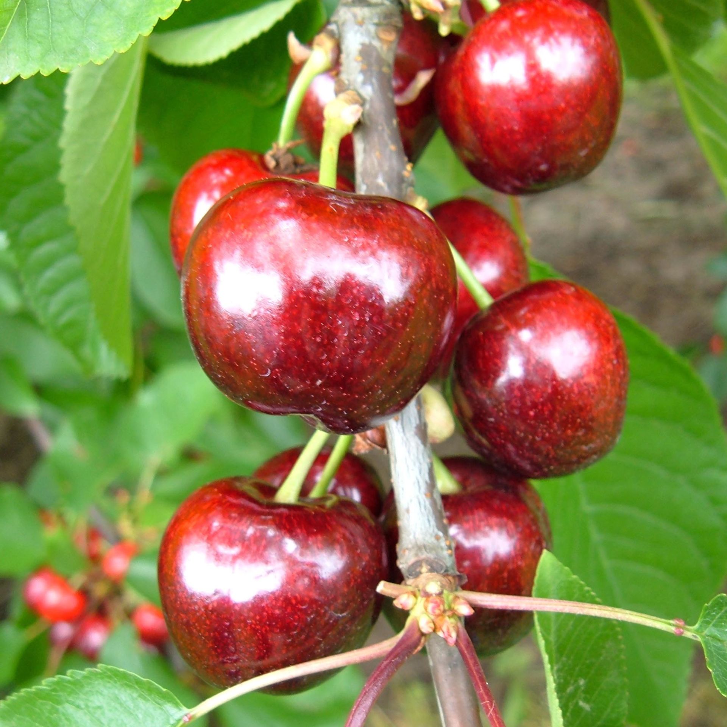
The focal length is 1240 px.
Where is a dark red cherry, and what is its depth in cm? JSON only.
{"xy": [318, 302], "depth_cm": 12.7}
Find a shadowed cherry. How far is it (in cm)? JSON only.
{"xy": [267, 580], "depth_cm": 14.1}
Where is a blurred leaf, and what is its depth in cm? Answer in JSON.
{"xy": [103, 181], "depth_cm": 17.0}
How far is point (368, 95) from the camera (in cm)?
14.7
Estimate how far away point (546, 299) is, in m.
0.152
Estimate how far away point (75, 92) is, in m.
0.164
